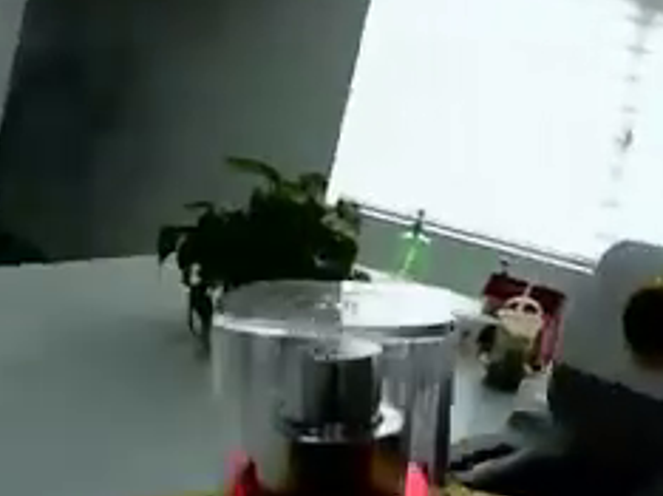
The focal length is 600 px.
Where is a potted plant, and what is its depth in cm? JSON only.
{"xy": [287, 236], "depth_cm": 103.1}
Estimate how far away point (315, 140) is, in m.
2.743
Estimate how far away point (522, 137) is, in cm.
239.3
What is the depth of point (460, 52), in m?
2.512
